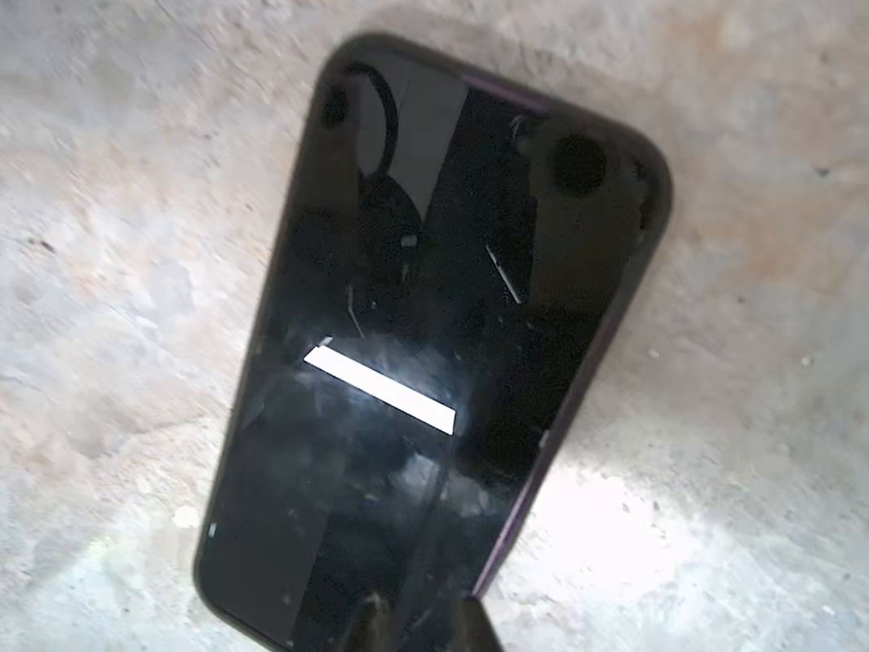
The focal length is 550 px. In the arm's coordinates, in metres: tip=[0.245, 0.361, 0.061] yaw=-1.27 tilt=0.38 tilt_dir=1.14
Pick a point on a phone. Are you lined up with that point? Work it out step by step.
Phone: pixel (476, 207)
Spot straight below the gripper: (448, 512)
Gap right in the image ~ 0.006 m
Gap up in the image ~ 0.066 m
Image right, in the arm's axes = (cos(yaw), sin(yaw)) = (cos(-1.27), sin(-1.27)) = (0.296, -0.955)
Image up, in the arm's axes = (-sin(yaw), cos(yaw)) = (0.955, 0.296)
Move = gap right * image right + gap up * image up = 0.006 * (0.296, -0.955) + 0.066 * (0.955, 0.296) = (0.065, 0.014) m
New position = tip + move = (0.245, 0.361) + (0.065, 0.014) = (0.310, 0.375) m
Distance to move = sqrt(0.065**2 + 0.014**2) = 0.066 m
Lined up (within 0.02 m)? 0.066 >= 0.02, so no
